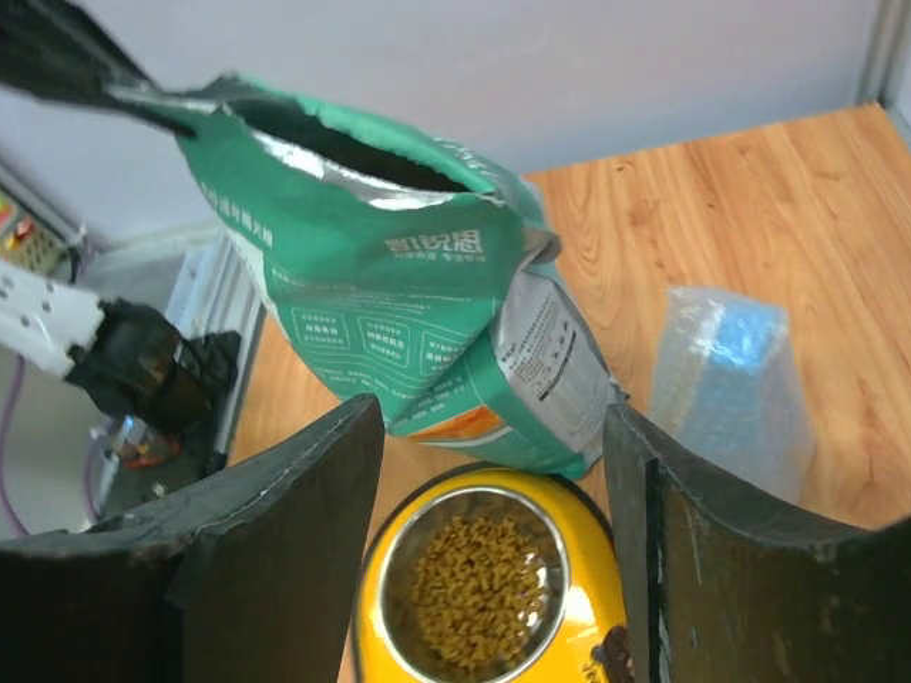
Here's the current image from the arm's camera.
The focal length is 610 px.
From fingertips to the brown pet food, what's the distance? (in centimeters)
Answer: Roughly 33.5 centimeters.
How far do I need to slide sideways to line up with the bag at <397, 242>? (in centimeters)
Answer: 4.4 centimeters to the left.
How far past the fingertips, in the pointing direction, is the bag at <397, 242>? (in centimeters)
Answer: Roughly 11.3 centimeters.
